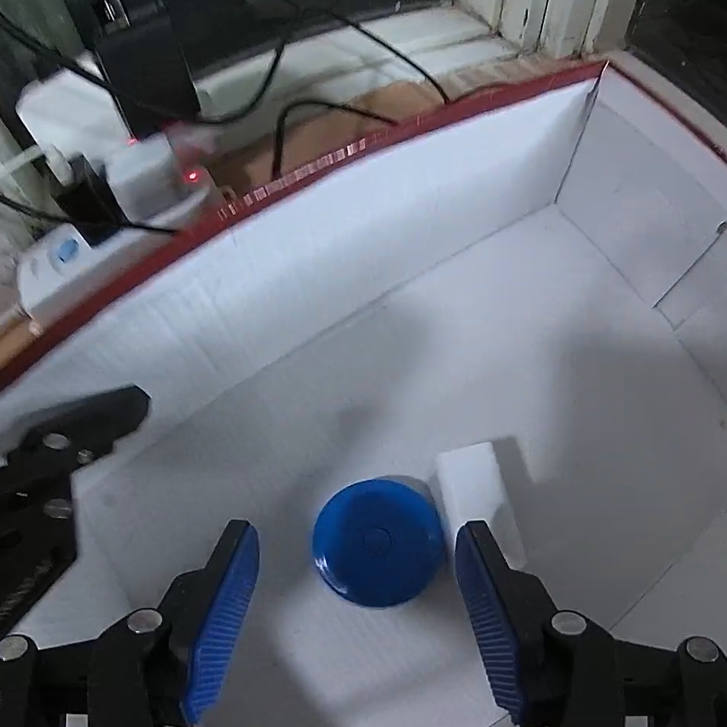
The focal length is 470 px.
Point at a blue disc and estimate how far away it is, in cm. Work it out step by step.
Pixel: (377, 542)
Opposite edges: (366, 480), (390, 608)
Size in pixels = sqrt((390 - 366)**2 + (608 - 480)**2) = 130 px
True size ~ 5.0 cm
Distance = focal length * true size / size in pixels = 470 * 5.0 / 130 = 18.1 cm
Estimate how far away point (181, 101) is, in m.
0.187
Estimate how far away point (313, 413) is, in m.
0.201
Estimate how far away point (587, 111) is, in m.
0.166
